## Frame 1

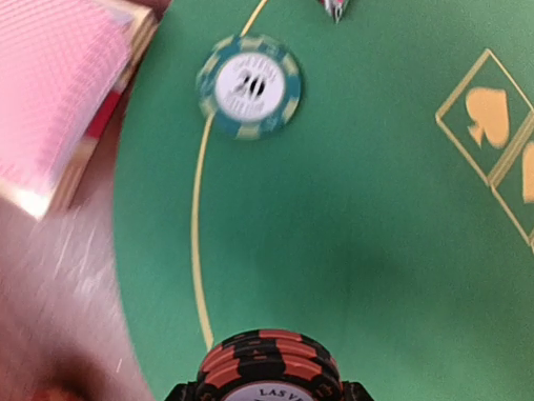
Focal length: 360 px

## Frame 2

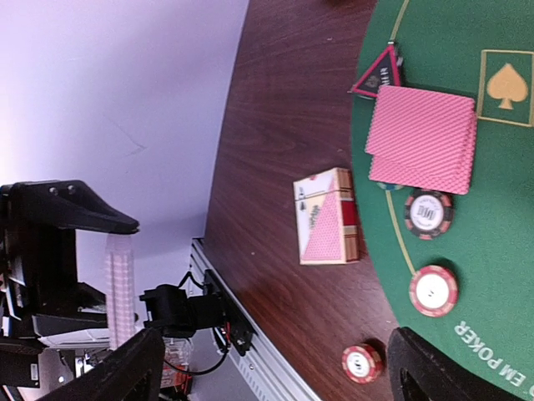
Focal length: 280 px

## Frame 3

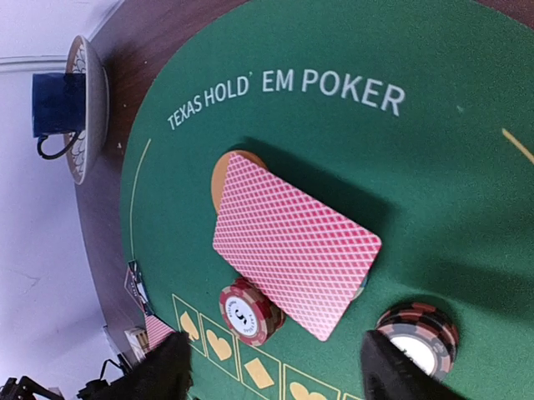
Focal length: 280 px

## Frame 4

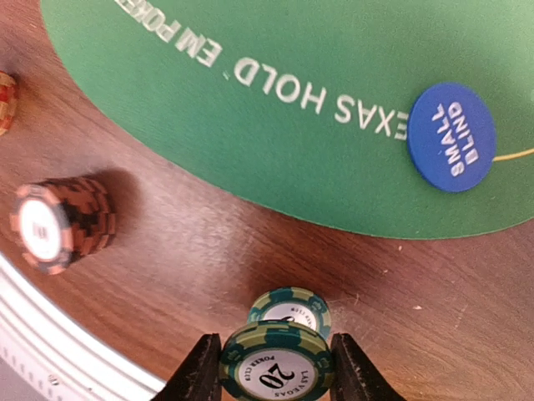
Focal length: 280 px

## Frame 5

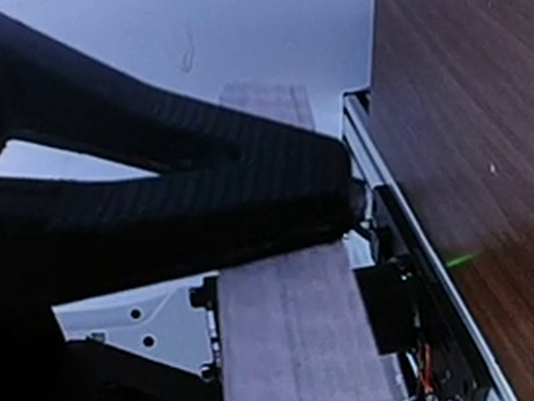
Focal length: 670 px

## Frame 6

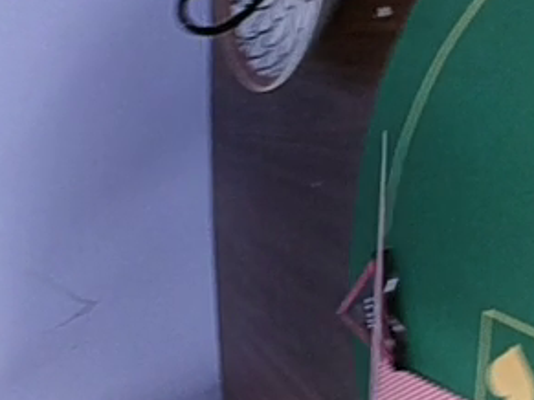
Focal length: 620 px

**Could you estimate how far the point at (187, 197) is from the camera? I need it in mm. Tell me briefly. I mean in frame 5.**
Roughly 79 millimeters from the viewpoint.

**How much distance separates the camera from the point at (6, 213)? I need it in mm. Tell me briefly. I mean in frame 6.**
Maybe 679 millimeters.

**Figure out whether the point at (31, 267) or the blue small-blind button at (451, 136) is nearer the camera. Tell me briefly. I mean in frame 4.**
The blue small-blind button at (451, 136) is in front.

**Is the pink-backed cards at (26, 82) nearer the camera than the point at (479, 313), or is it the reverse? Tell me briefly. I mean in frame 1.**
The closer one is the pink-backed cards at (26, 82).

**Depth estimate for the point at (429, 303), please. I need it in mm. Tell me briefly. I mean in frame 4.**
Roughly 122 millimeters.

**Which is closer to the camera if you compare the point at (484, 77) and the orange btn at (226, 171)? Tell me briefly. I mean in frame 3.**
I'd say the point at (484, 77).

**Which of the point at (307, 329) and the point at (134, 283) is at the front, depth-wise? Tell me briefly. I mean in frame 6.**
the point at (307, 329)

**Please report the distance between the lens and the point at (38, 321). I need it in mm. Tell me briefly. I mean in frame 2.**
Maybe 138 millimeters.

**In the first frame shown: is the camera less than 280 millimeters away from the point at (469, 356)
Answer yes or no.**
Yes

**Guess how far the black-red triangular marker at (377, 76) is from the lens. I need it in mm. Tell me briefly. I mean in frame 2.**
Somewhere near 229 millimeters.

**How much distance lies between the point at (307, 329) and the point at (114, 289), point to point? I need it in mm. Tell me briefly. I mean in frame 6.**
Approximately 344 millimeters.

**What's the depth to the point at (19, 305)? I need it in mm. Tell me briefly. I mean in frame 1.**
Close to 139 millimeters.

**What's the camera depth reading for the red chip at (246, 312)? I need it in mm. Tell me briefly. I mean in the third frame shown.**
Roughly 149 millimeters from the viewpoint.

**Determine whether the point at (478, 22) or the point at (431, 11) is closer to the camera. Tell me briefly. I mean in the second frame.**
It looks like the point at (478, 22) is nearer.

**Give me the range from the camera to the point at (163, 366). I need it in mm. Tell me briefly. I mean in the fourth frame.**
That's 137 millimeters.

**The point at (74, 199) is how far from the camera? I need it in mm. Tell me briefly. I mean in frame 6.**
About 700 millimeters from the camera.

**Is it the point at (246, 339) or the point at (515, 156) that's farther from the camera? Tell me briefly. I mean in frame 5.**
The point at (515, 156) is farther.

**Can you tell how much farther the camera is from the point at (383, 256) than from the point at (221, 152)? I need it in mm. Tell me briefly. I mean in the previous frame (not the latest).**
About 413 millimeters.

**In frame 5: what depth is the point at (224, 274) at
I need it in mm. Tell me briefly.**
The point at (224, 274) sits about 81 millimeters away.

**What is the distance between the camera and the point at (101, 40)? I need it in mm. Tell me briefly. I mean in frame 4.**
Roughly 107 millimeters from the viewpoint.

